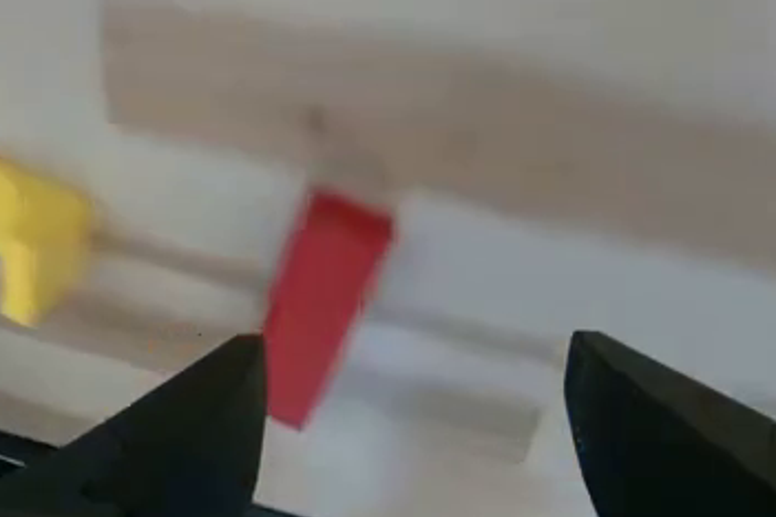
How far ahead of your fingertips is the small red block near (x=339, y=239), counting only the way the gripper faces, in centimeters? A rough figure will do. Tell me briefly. 8 cm from the fingertips.
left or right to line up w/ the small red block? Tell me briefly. Should be left.
